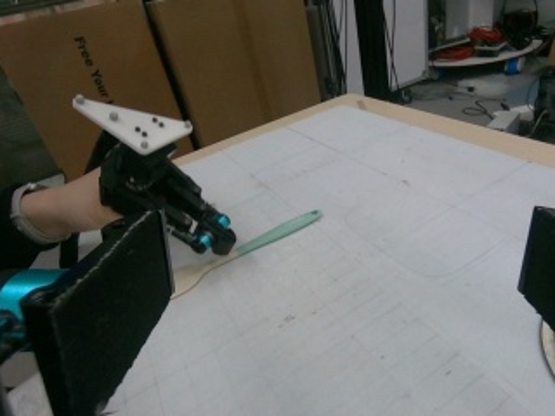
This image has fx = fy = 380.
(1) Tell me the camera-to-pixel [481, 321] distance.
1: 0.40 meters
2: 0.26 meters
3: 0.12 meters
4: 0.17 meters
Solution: 2
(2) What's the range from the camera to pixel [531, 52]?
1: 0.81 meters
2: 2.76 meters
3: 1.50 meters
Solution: 2
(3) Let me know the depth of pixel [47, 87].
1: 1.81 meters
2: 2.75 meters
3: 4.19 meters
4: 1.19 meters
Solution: 1
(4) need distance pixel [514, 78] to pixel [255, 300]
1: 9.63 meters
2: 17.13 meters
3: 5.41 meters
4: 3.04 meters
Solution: 4
